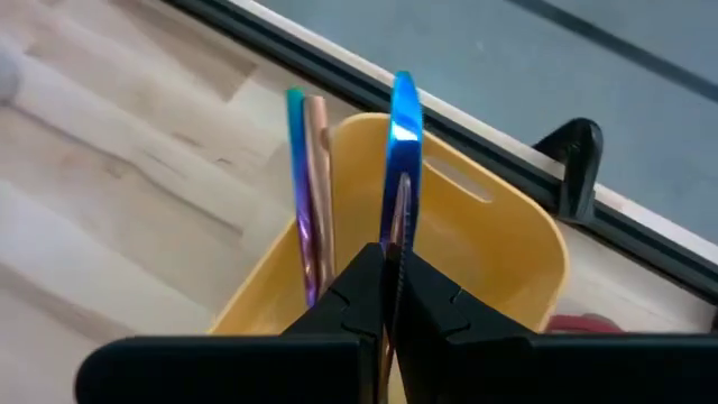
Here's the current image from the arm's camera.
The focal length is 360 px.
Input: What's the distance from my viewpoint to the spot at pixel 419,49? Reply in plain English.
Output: Looks like 122.2 cm.
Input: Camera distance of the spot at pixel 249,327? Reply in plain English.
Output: Maybe 24.1 cm.
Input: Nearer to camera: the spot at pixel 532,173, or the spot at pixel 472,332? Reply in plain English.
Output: The spot at pixel 472,332 is closer to the camera.
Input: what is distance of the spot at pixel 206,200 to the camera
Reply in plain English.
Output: Maybe 26.4 cm.
